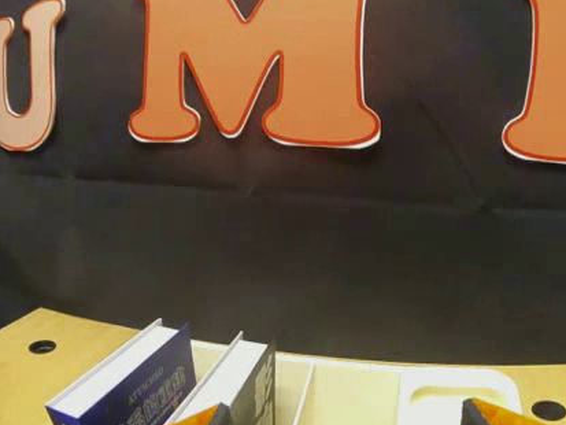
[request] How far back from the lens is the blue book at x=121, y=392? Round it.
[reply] 25 centimeters
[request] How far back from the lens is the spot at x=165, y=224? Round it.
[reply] 65 centimeters
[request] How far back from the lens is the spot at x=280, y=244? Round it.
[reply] 61 centimeters
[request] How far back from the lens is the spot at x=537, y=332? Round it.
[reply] 54 centimeters
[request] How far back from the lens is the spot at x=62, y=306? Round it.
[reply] 81 centimeters
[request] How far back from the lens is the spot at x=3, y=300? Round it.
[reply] 86 centimeters
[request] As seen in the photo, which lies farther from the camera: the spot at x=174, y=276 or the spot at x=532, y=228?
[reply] The spot at x=174, y=276
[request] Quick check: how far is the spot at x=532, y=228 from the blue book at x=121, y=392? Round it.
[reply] 50 centimeters
